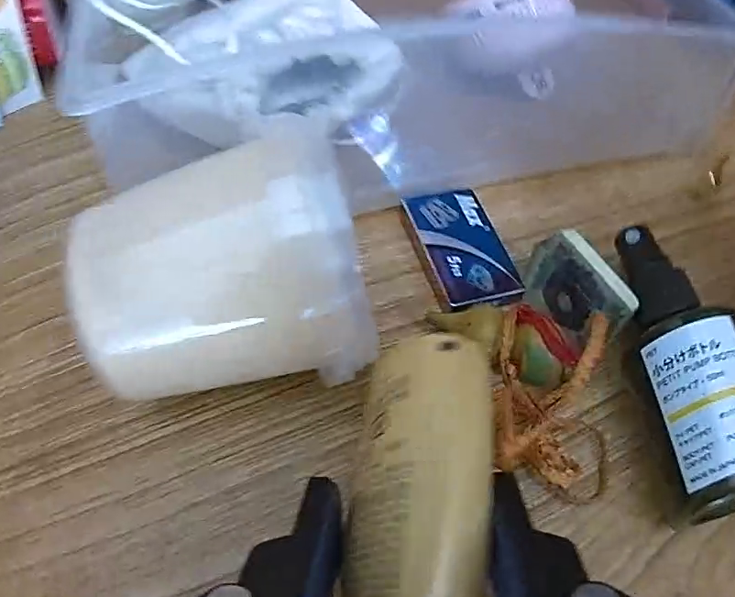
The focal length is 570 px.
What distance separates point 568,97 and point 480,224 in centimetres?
5.6

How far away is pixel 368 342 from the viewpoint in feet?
0.401

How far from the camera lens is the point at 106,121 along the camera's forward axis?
0.122 metres

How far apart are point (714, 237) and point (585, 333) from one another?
10.4cm

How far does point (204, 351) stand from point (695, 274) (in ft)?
0.585

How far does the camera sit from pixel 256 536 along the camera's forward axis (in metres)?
0.130

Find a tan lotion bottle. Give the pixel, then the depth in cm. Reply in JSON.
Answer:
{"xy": [414, 583], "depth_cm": 8.9}

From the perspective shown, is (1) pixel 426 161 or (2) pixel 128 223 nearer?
(2) pixel 128 223

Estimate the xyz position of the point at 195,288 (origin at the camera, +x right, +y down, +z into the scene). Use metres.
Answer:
(-0.035, -0.002, 0.111)

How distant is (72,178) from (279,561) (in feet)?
0.607

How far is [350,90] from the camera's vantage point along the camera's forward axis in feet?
0.479

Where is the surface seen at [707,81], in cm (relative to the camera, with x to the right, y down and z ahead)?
(13.8, -9.5, 19.1)

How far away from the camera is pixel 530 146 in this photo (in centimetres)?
19.7

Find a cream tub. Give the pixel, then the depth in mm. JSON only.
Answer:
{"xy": [202, 281], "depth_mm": 111}

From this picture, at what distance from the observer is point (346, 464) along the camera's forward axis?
14.3 centimetres

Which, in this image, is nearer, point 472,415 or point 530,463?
point 472,415

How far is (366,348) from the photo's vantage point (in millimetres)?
122

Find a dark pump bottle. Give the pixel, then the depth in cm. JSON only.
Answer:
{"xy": [707, 409], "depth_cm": 11.5}

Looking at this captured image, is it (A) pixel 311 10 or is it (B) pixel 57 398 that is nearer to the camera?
(B) pixel 57 398

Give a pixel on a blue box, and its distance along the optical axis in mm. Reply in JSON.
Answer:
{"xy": [461, 243], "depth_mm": 181}

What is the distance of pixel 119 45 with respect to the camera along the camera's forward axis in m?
0.164
